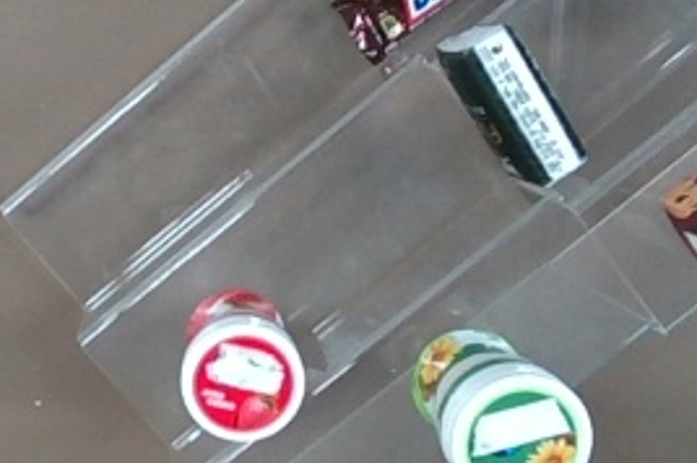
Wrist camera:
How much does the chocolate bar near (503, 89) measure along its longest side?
Maybe 0.074 m.
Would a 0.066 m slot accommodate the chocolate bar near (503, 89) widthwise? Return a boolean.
true
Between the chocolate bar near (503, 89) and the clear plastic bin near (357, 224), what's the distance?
Somewhere around 0.185 m.
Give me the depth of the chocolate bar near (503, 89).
The camera is 0.428 m from the chocolate bar near (503, 89).
